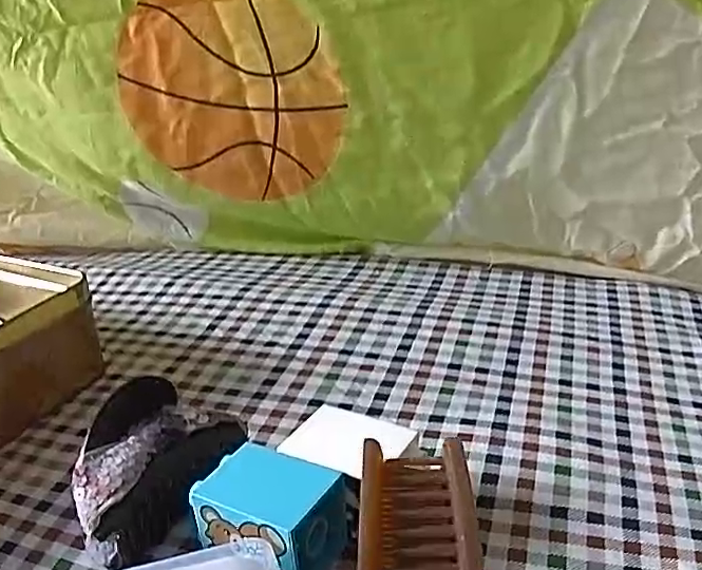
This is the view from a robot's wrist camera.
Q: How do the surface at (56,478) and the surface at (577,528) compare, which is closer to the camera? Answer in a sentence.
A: In the depth comparison of the surface at (56,478) and the surface at (577,528), the closer one is the surface at (577,528).
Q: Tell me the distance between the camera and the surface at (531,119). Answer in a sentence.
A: In camera coordinates, the surface at (531,119) has a depth of 37.8 centimeters.
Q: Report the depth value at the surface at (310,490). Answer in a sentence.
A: The scene depth at the surface at (310,490) is 18.5 centimeters.
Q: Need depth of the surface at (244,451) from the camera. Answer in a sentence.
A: The camera is separated from the surface at (244,451) by 20.5 centimeters.
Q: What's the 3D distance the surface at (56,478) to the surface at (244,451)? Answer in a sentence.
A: The distance from the surface at (56,478) to the surface at (244,451) is 9.8 centimeters.
